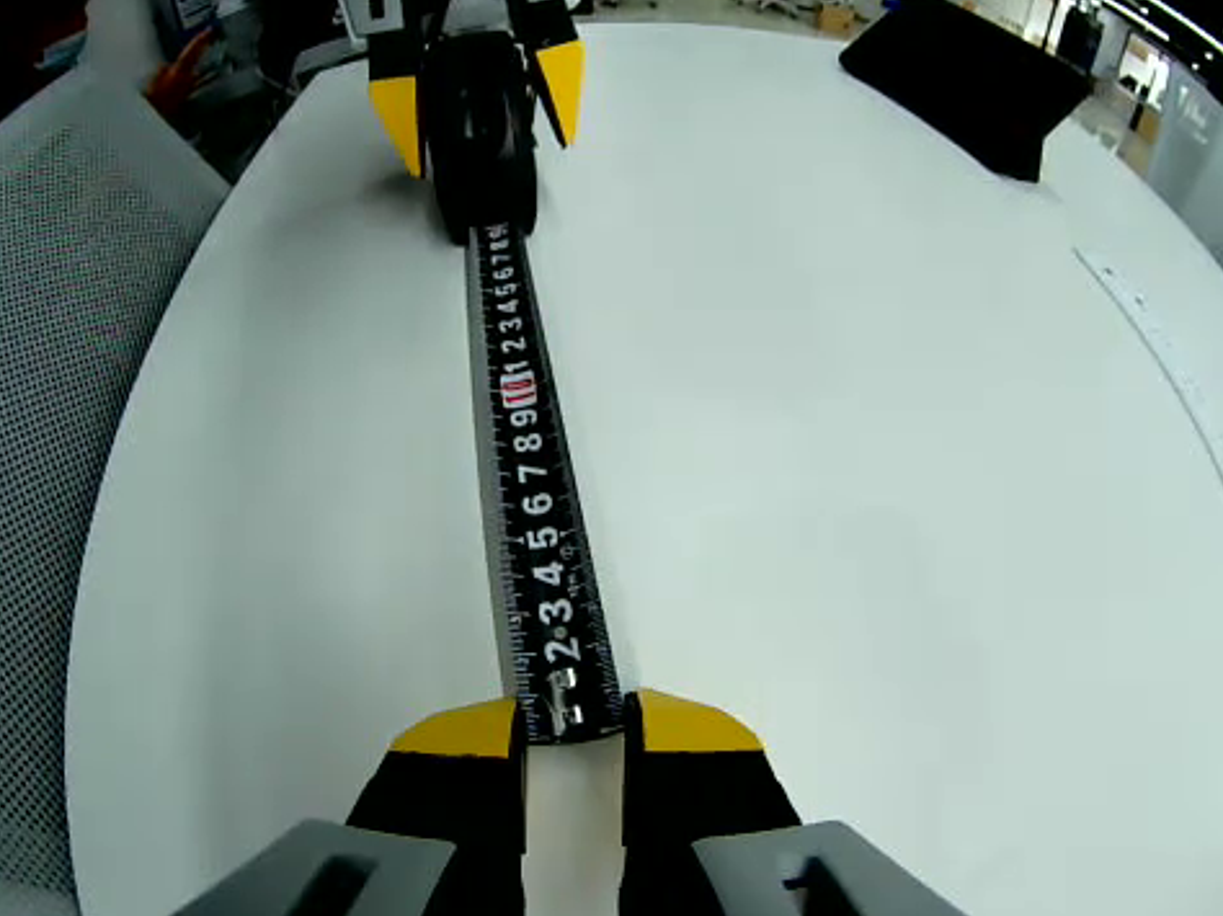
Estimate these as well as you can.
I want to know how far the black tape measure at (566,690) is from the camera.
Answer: 11.6 cm
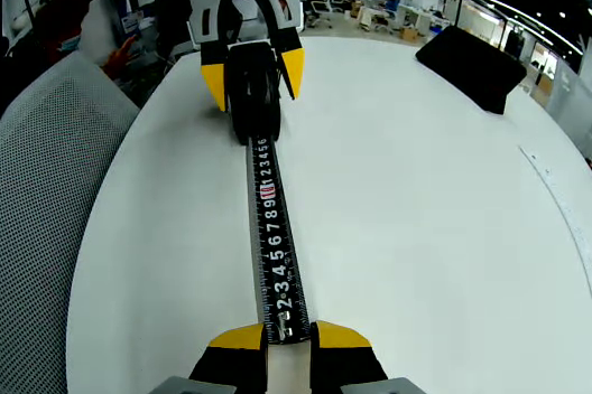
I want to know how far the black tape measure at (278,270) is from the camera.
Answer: 13.5 cm
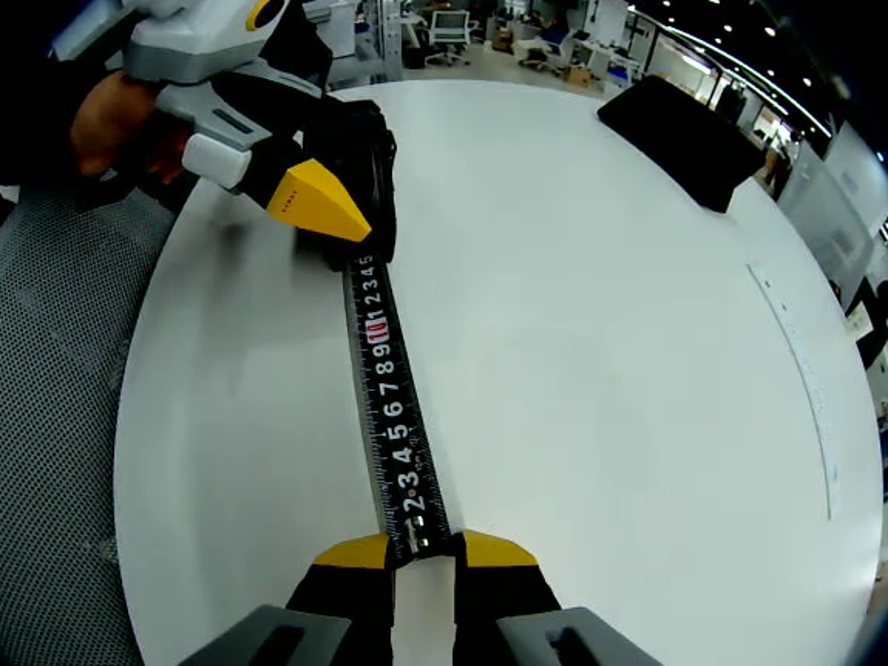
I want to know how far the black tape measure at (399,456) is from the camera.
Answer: 11.7 cm
